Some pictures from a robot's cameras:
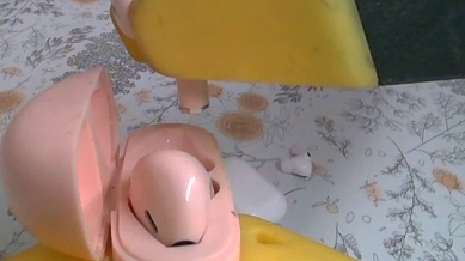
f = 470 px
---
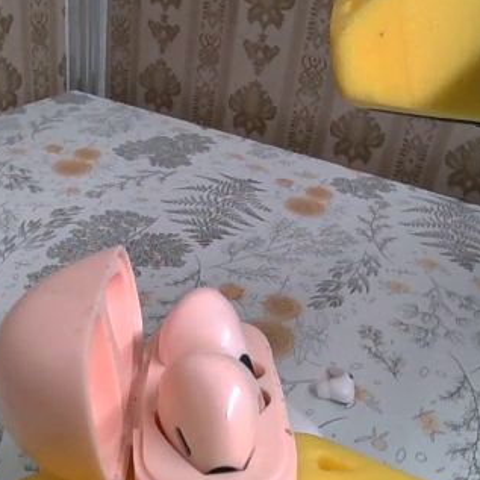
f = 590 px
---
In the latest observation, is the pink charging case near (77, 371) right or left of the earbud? Left.
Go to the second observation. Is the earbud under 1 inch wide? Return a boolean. True
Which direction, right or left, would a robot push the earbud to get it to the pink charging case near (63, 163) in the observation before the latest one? Left.
